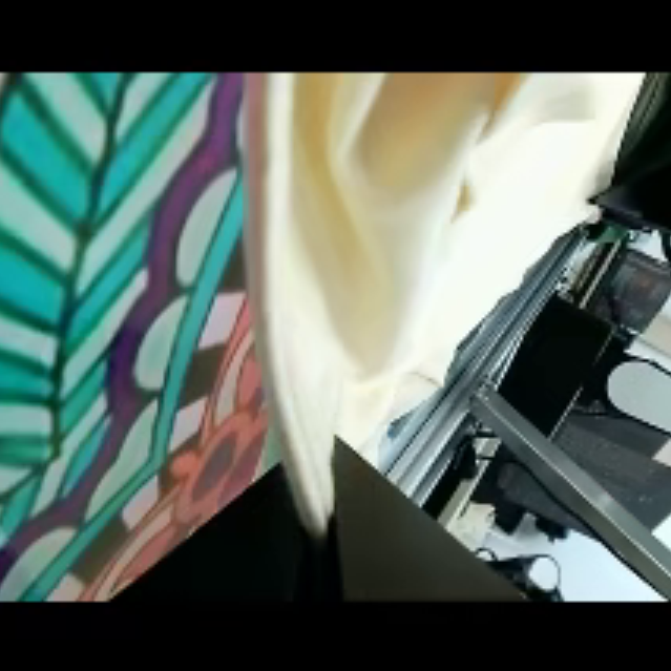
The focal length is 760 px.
<question>So how far away from us is the point at 130,407 in this picture?
A. 0.121 metres B. 0.793 metres C. 0.424 metres D. 0.227 metres</question>
<answer>D</answer>
<question>Checking: how far is the point at 58,445 from my camera right now?
A. 0.295 metres B. 0.205 metres</question>
<answer>B</answer>
<question>Check which of the point at 61,133 and the point at 581,344 is farther from the camera.
A. the point at 581,344 B. the point at 61,133</question>
<answer>A</answer>
<question>camera to the point at 200,266 longer than camera to the point at 225,398?
A. Yes B. No</question>
<answer>B</answer>
<question>Estimate depth: the point at 196,266.
A. 0.522 metres B. 0.808 metres C. 0.218 metres D. 0.338 metres</question>
<answer>C</answer>
<question>Taking depth into account, what's the distance between the point at 225,398 and the point at 581,344?
A. 0.534 metres B. 0.258 metres C. 0.124 metres</question>
<answer>A</answer>
<question>how far between the point at 61,133 and the point at 130,407
A. 0.198 metres B. 0.025 metres C. 0.099 metres D. 0.049 metres</question>
<answer>C</answer>
